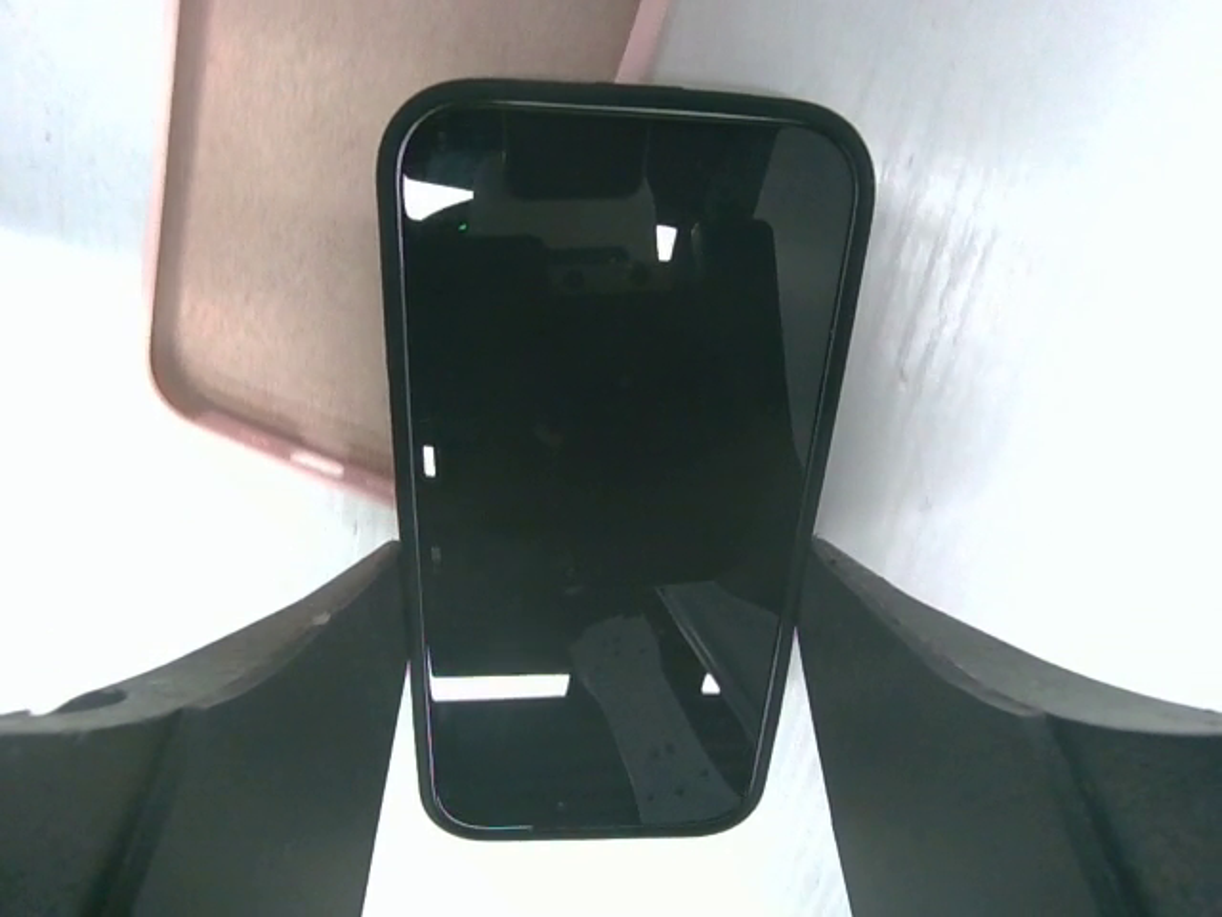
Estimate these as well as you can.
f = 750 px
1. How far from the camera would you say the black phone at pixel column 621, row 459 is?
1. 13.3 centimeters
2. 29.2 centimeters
1.
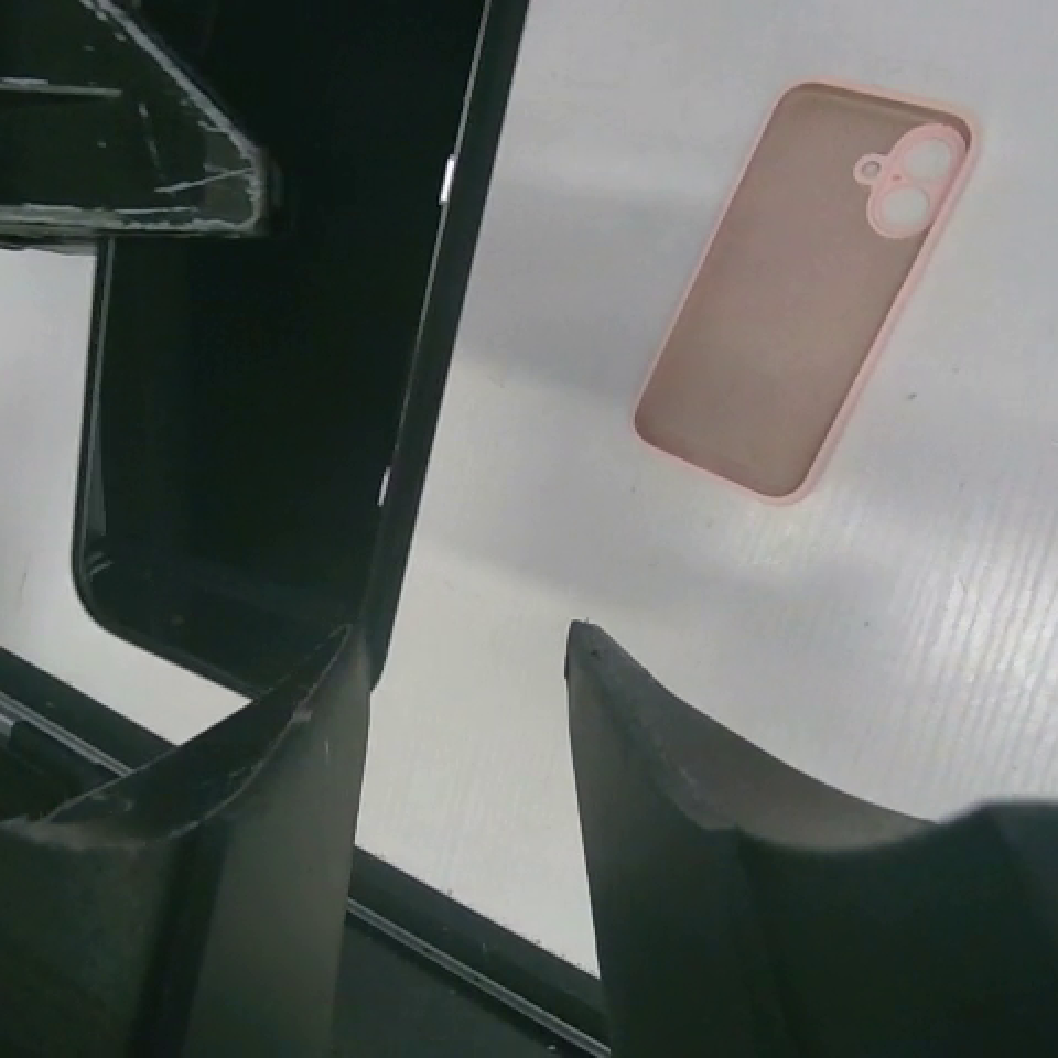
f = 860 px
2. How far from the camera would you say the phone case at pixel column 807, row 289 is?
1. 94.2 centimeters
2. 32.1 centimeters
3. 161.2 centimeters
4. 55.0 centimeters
2.
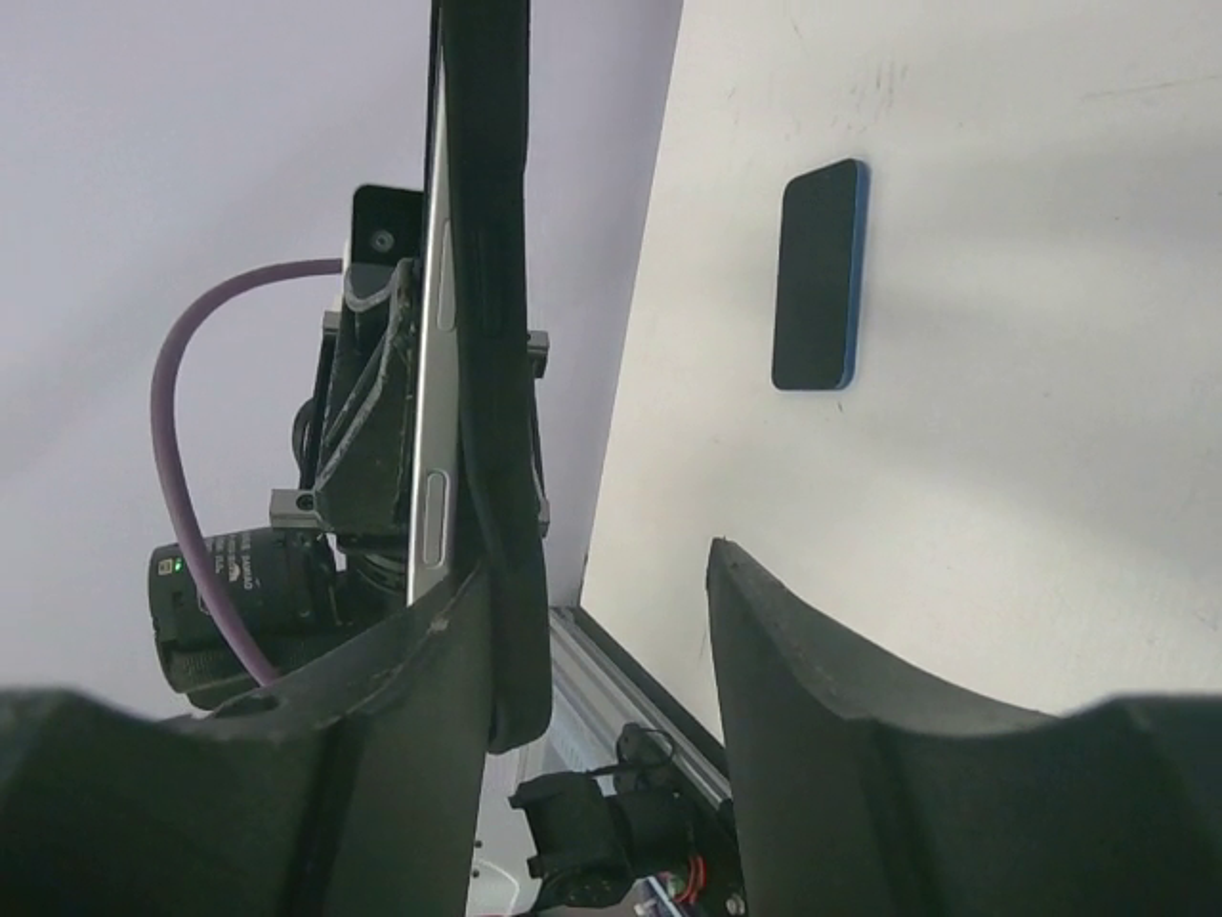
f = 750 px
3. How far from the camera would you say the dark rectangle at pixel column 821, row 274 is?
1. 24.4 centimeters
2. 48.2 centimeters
2.
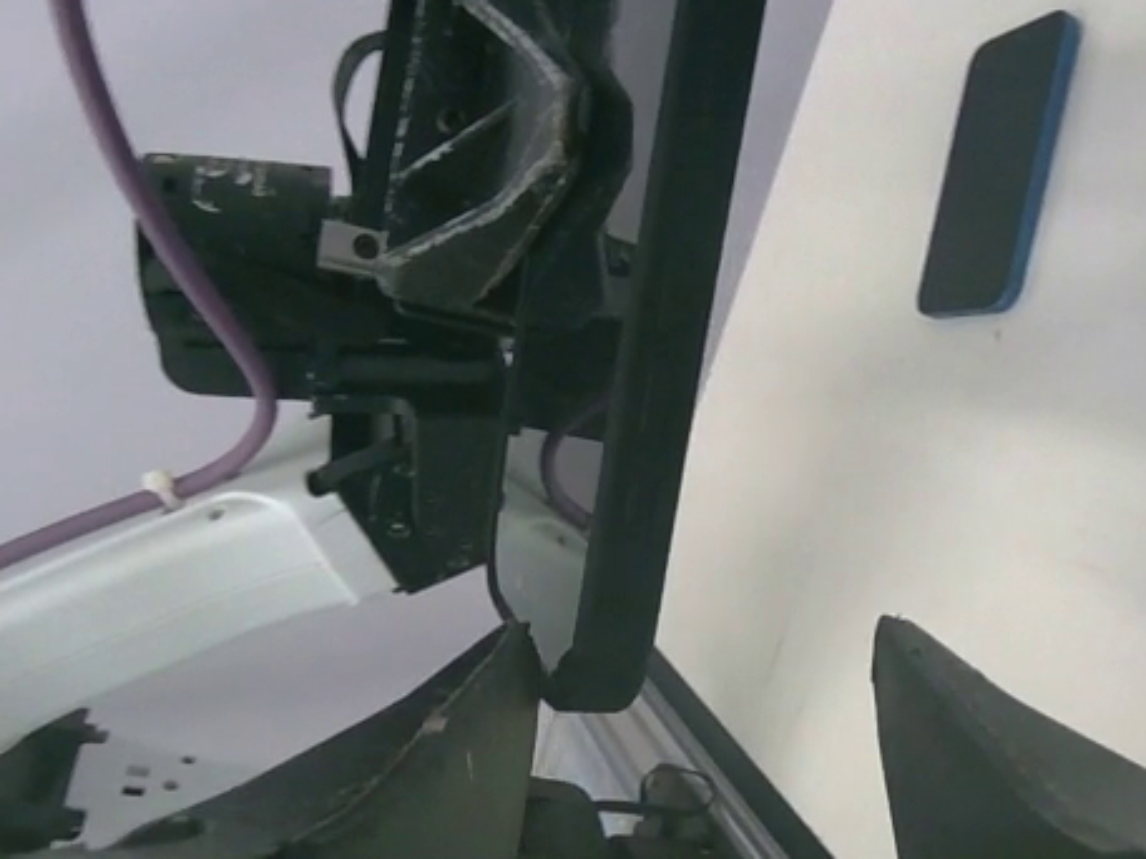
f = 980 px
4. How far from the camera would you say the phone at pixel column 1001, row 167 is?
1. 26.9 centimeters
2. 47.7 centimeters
2.
